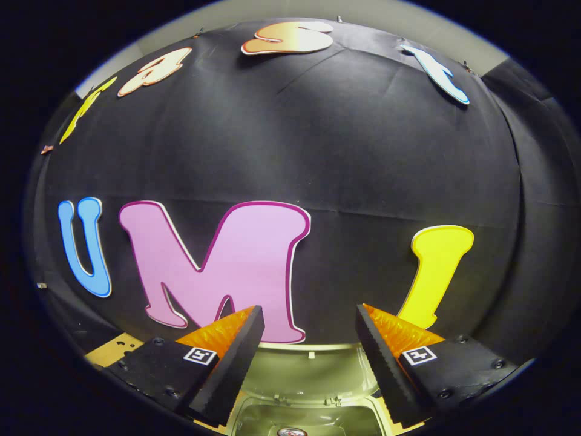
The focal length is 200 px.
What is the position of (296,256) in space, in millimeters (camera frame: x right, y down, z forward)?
(8, 61, 267)

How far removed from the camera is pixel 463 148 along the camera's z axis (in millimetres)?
244

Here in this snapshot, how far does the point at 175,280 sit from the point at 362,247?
306 mm

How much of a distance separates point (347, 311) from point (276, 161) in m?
0.287

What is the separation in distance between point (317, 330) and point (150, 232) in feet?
1.111

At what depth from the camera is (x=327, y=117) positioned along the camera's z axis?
250 millimetres

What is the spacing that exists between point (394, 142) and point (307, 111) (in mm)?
143

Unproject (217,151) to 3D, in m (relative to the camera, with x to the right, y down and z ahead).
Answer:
(-0.108, -0.110, 0.256)

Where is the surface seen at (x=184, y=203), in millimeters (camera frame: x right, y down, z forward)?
(-158, -26, 260)

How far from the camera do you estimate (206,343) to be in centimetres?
7.7

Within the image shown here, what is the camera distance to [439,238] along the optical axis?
257mm

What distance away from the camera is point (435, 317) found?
0.281 metres

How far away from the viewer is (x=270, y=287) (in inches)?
10.68

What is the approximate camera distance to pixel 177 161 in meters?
0.256

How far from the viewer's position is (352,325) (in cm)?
28.3

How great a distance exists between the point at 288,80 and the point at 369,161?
205 mm

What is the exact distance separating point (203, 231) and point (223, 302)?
133 millimetres

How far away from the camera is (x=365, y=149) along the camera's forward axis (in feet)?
0.828
